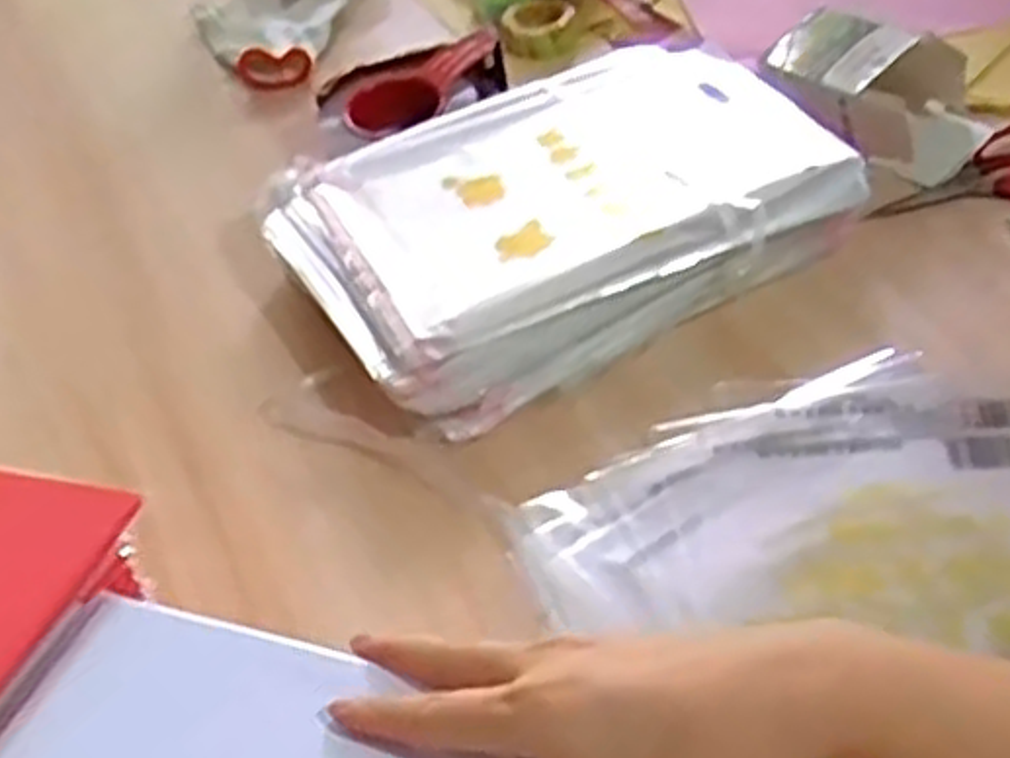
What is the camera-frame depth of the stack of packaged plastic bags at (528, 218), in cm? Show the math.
Edges: (336, 333), (785, 95)
Physical size across the view ≈ 36.5 cm
Apparent size = √((785 − 336)² + (333 − 95)²) = 508 px
Focal length ≈ 1180 px
Distance from the camera = focal length × physical size ÷ apparent size = 1180 × 36.5 ÷ 508 = 84.8 cm
